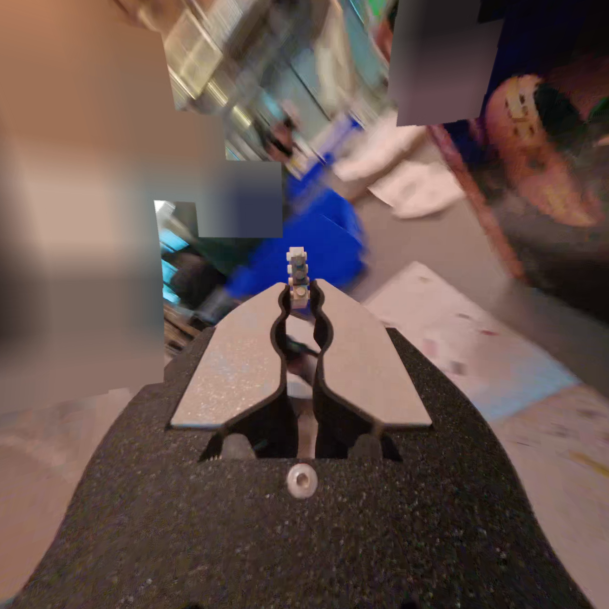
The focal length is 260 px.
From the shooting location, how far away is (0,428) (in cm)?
24.7

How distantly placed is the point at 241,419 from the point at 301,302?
0.081m

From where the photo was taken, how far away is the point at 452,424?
0.207 ft

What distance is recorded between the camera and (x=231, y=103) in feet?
13.975

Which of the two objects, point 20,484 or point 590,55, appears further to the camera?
point 20,484

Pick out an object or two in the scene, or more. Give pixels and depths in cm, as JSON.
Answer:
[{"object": "blue bin", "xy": [316, 237], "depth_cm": 35.6}]

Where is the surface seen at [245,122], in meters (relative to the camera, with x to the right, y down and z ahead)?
(-1.016, -3.130, 4.389)

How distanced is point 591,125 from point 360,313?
86 mm

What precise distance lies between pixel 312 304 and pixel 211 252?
0.677 m

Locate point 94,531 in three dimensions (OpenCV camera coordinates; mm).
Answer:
(-38, 41, 46)

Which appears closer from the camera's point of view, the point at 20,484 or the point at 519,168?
the point at 519,168

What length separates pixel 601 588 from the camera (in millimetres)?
92

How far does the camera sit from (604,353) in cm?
13.4

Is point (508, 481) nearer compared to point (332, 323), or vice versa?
point (508, 481)

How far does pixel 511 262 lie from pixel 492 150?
0.337 ft

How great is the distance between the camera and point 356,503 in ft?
0.152

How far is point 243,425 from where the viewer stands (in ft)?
0.213

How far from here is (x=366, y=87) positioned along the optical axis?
3698 millimetres
